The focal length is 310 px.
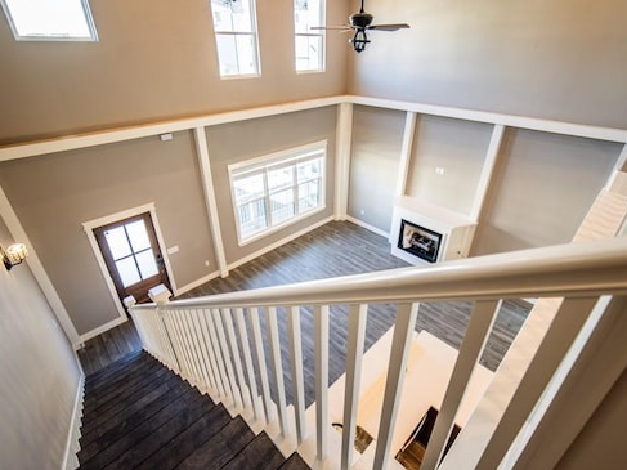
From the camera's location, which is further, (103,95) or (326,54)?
(326,54)

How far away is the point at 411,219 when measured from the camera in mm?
6135

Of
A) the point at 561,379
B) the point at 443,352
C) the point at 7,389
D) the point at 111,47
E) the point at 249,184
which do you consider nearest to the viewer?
the point at 561,379

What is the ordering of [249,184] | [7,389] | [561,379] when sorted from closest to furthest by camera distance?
[561,379] < [7,389] < [249,184]

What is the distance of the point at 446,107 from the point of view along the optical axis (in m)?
5.26

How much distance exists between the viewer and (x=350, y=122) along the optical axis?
6.91 meters

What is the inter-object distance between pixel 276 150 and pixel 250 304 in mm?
5141

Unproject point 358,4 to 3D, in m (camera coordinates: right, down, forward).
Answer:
(0.90, -4.61, 5.99)

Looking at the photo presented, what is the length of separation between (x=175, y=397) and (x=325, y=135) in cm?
557

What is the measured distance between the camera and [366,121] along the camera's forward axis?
21.9ft

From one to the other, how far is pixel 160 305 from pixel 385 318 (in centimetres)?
353

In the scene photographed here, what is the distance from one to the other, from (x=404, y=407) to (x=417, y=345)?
0.91 m

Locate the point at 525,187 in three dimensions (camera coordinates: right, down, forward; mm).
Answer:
(3362, -769, 4864)

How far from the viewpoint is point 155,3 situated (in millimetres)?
3843

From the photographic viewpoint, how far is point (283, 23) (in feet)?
17.0

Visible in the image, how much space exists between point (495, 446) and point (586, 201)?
5.18 m

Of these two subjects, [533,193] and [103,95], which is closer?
[103,95]

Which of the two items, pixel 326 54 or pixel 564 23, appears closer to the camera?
pixel 564 23

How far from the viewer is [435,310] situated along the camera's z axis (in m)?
5.19

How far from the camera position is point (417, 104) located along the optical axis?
5596mm

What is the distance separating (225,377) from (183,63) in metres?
4.25

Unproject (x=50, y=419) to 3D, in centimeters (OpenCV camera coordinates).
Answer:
(-185, 129, 225)

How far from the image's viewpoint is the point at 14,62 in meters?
3.23
